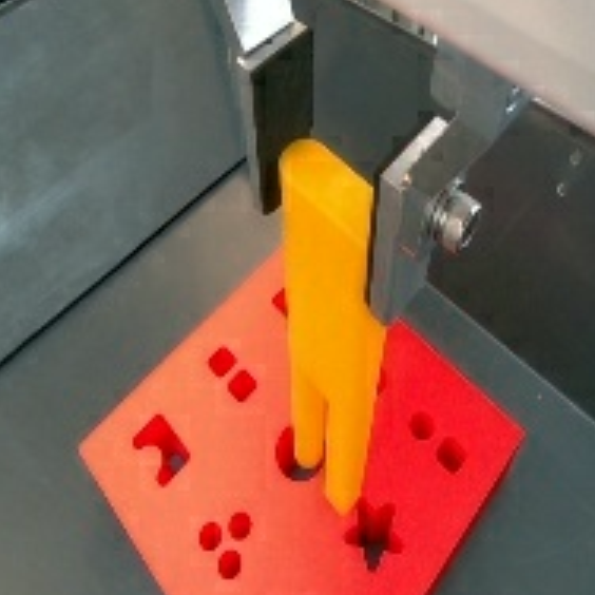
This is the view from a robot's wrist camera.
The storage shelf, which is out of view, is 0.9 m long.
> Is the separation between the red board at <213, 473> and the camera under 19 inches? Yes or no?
yes
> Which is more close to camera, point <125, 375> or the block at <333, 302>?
block at <333, 302>
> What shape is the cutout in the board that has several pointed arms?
A star
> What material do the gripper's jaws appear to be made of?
Metal
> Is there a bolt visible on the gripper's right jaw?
Yes, a bolt is visible on the right jaw.
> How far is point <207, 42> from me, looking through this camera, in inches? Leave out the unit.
22.9
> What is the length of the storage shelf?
0.9 m
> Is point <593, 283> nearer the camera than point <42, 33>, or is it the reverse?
point <593, 283>
